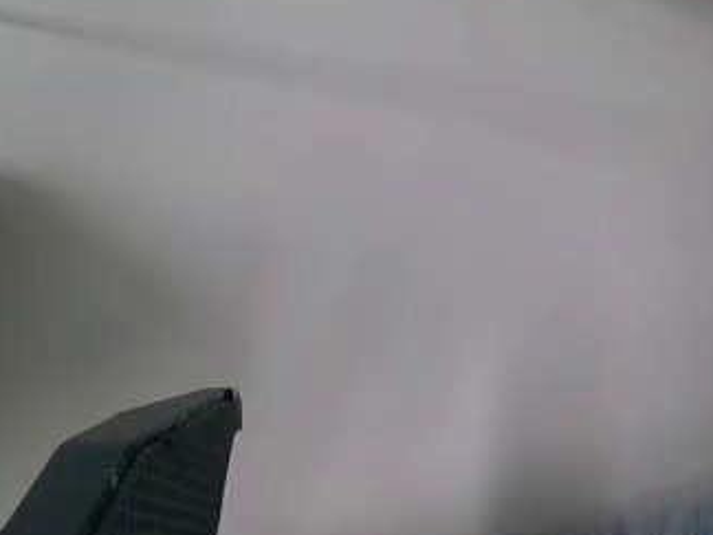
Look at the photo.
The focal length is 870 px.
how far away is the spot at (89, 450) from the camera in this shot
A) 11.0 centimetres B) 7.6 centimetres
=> B) 7.6 centimetres
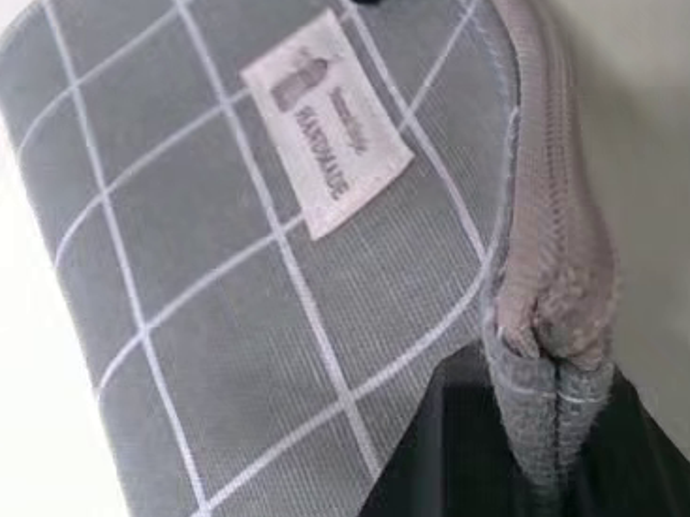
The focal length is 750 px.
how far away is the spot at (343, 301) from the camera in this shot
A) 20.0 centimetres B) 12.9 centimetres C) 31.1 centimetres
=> B) 12.9 centimetres
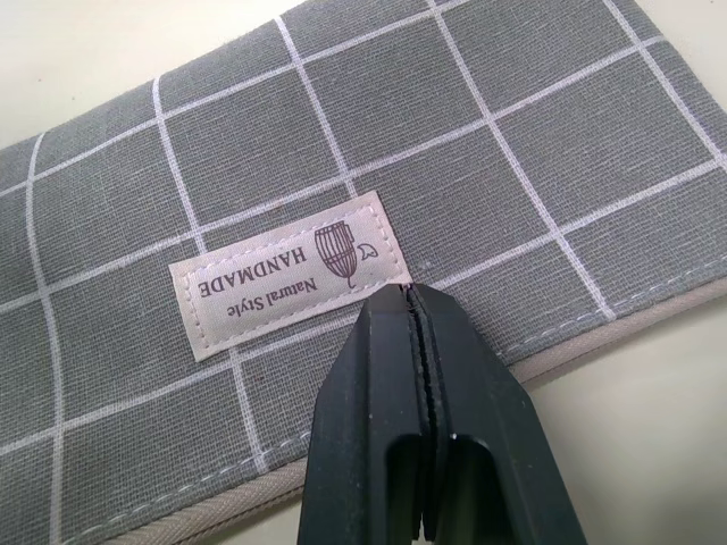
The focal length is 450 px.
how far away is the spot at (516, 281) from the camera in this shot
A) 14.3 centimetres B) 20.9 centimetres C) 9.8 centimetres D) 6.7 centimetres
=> C) 9.8 centimetres
